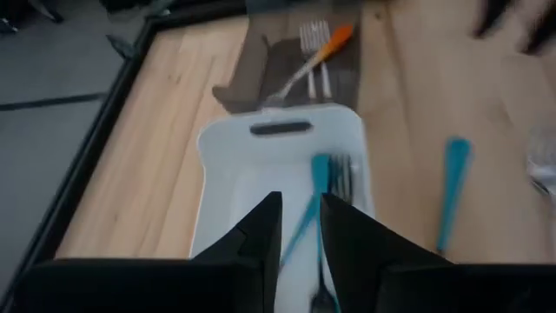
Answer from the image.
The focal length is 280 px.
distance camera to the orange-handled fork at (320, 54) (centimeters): 37
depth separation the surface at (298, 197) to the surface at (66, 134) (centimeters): 169
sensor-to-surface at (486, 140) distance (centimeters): 26
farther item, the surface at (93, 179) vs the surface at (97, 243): surface at (93, 179)
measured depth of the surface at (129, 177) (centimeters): 34
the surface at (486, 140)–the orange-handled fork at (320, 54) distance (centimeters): 21
